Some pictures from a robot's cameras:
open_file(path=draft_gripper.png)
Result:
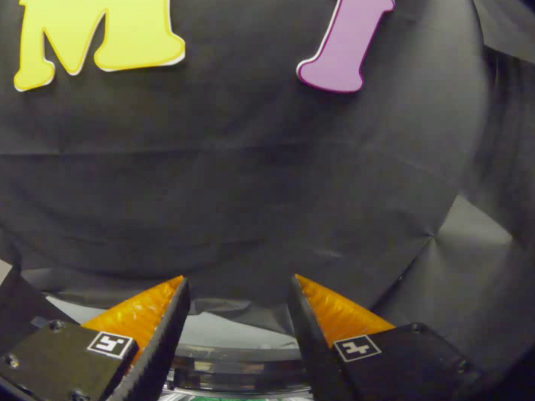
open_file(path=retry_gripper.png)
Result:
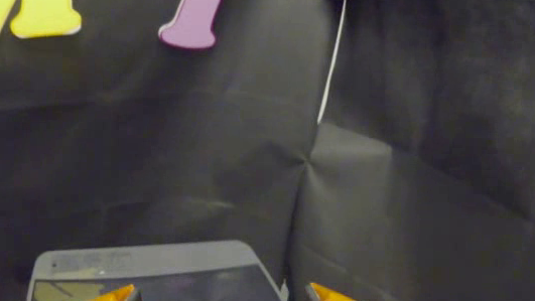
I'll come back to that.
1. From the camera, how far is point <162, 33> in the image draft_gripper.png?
0.249 metres
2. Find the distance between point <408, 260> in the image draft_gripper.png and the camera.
0.562 metres
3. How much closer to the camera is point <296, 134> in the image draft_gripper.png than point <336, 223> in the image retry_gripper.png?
0.380 metres
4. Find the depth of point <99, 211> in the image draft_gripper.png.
0.500 metres
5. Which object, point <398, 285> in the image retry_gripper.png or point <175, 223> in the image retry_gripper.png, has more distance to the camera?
Point <175, 223> in the image retry_gripper.png
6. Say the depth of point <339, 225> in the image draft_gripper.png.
0.582 metres
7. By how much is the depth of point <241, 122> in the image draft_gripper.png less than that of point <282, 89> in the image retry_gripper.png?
0.395 metres
